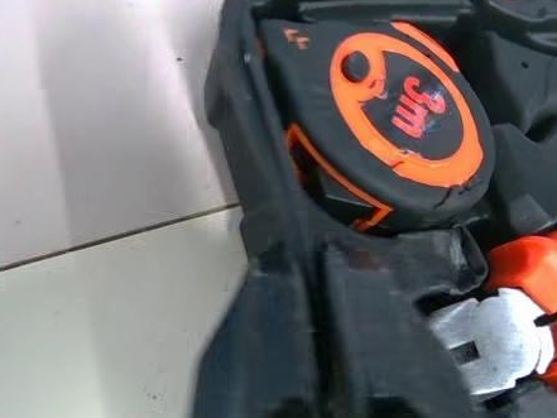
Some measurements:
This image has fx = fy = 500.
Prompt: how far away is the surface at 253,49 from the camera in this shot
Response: 112 mm.

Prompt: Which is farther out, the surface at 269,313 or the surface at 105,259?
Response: The surface at 105,259.

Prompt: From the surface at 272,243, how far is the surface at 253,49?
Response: 44 mm.

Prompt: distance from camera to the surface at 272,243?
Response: 100 mm.

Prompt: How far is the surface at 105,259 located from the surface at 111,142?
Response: 32 mm.

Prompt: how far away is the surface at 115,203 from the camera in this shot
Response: 127 mm.

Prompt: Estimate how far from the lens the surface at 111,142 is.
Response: 132 mm.

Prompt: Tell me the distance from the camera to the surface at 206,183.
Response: 136 mm.

